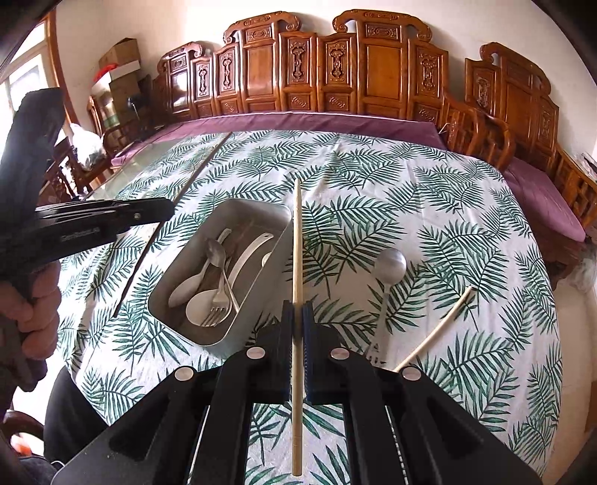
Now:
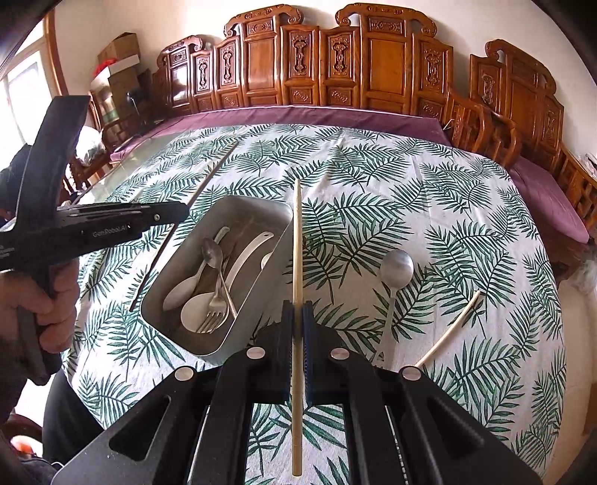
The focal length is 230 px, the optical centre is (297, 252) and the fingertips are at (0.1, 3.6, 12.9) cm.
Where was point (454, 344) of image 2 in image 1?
[446, 336]
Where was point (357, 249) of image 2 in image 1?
[352, 249]
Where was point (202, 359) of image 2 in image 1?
[206, 350]
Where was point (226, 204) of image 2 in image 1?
[228, 207]
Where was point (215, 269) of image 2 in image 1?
[218, 268]
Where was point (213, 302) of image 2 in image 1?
[217, 298]
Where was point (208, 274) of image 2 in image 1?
[211, 272]
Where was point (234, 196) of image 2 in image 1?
[235, 200]
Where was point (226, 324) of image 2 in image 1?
[229, 318]
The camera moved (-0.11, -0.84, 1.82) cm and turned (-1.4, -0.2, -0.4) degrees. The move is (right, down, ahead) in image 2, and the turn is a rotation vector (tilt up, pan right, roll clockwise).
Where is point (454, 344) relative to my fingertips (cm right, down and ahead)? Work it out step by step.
Match in image 1: (446, 336)
Lens distortion: too large to triangulate
Depth by eye: about 20.4 cm
Right of the camera: about 18.1 cm
Down from the camera: about 10.6 cm
Offset = (right, down, depth) - fingertips = (18.1, 10.6, 20.4) - (0.1, 3.6, 12.9) = (18.0, 7.0, 7.5) cm
Would the fingertips close on that exact spot? no
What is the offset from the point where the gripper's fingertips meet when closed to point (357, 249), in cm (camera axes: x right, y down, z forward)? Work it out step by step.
Match in image 1: (352, 249)
Lens distortion: small
Corrected for the turn = (352, 249) rotated by (1.4, 0.2, 0.4) degrees = (353, 244)
Disparity in y = 244 - 249 = -5 px, too small to triangulate
Depth by eye: about 30.3 cm
Right of the camera: about 8.1 cm
Down from the camera: about -0.3 cm
Offset = (right, down, depth) - fingertips = (8.1, -0.3, 30.3) - (0.1, 3.6, 12.9) = (8.0, -3.9, 17.4) cm
Would the fingertips close on that exact spot? no
